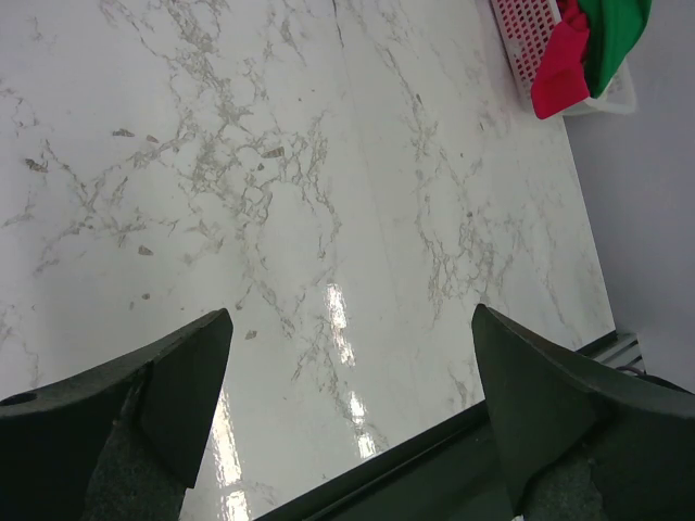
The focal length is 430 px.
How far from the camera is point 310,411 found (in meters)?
0.371

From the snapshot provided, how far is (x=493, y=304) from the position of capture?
1.826 feet

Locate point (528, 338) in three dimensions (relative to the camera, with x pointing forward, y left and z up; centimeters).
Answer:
(10.9, -4.5, -1.9)

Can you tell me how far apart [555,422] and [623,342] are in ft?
2.713

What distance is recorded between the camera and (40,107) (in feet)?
0.950

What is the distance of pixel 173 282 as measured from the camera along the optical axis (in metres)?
0.322

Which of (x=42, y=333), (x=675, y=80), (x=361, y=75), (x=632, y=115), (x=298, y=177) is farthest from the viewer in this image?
(x=632, y=115)

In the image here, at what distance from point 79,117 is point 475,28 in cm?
58.7

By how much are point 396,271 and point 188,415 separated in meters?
0.365

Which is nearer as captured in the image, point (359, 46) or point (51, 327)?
point (51, 327)

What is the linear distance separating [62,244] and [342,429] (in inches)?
10.58

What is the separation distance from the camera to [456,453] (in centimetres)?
46.6

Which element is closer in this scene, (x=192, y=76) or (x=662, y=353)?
(x=192, y=76)

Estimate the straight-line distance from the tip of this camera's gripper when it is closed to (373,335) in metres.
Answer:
0.284

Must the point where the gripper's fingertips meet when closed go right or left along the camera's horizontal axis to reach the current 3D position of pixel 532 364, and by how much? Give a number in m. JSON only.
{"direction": "right", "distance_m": 0.043}

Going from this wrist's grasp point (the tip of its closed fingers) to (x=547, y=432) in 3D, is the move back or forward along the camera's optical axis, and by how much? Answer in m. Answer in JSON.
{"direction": "back", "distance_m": 0.058}

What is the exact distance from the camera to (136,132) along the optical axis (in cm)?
32.5

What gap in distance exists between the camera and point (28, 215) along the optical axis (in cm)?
27.4

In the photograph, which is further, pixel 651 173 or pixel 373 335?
pixel 651 173

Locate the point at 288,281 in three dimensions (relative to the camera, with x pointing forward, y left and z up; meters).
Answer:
(0.381, 0.058, -0.017)

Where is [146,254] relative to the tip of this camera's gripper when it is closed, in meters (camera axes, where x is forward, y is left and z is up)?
(0.164, 0.152, 0.025)

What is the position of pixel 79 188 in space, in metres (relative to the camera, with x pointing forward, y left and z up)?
(0.295, 0.191, 0.052)

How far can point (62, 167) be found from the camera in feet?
0.954

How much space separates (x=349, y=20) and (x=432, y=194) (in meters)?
0.225

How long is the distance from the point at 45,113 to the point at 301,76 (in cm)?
23.1

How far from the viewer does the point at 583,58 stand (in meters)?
0.611

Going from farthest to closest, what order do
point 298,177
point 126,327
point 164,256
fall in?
point 298,177, point 164,256, point 126,327
